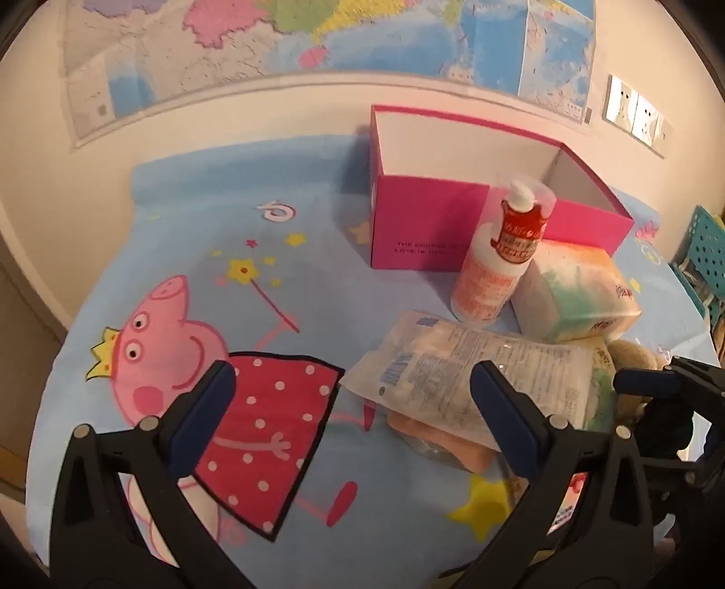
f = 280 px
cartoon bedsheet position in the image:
(272, 254)
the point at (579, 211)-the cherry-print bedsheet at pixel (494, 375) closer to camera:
not in view
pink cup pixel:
can't see any pink cup
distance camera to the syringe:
no syringe in this image
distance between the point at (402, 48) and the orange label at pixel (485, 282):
30 cm
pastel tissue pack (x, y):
(576, 290)
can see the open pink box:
1
